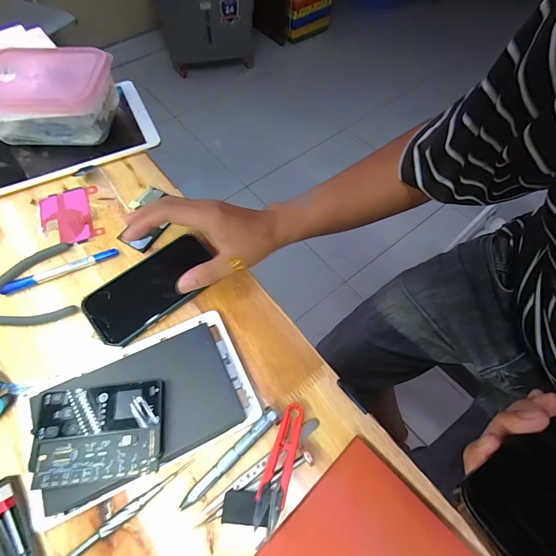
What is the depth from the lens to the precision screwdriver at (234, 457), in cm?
28.0
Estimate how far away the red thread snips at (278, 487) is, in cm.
27.4
